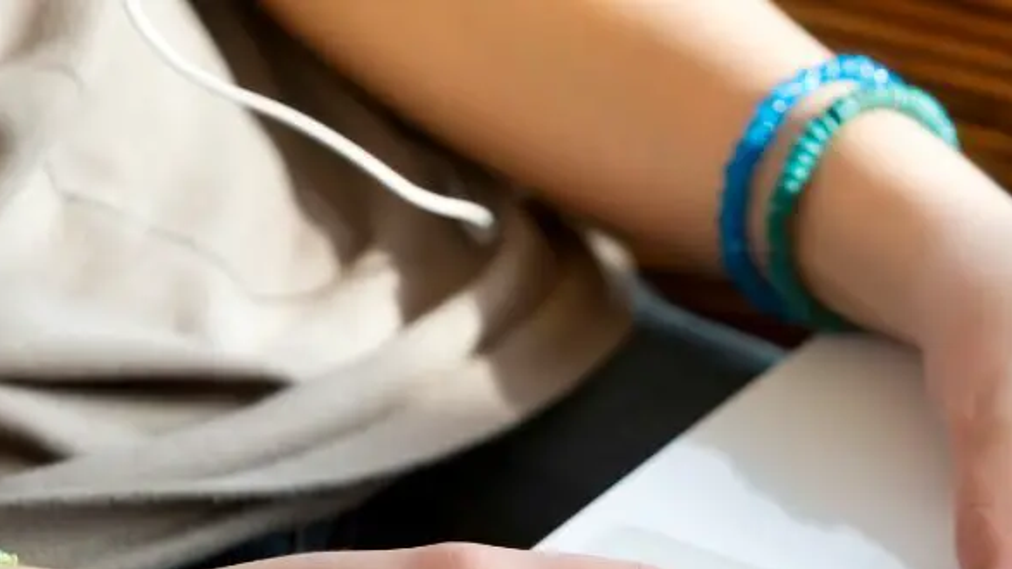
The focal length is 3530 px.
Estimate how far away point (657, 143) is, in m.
0.866
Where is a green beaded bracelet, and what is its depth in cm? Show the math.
Pixel: (804, 175)
Edges: (773, 287), (887, 87)
Apparent span = √((887 − 773)² + (287 − 87)²) = 230 px
True span ≈ 5.5 cm
Distance from the camera = focal length × true span ÷ apparent span = 3530 × 5.5 ÷ 230 = 84.4 cm
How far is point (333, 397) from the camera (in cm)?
81.2
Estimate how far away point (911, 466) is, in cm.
80.3
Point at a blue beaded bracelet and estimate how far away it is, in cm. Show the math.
Pixel: (754, 156)
Edges: (730, 280), (830, 59)
Apparent span = √((830 − 730)² + (280 − 59)²) = 243 px
True span ≈ 5.9 cm
Distance from the camera = focal length × true span ÷ apparent span = 3530 × 5.9 ÷ 243 = 85.7 cm
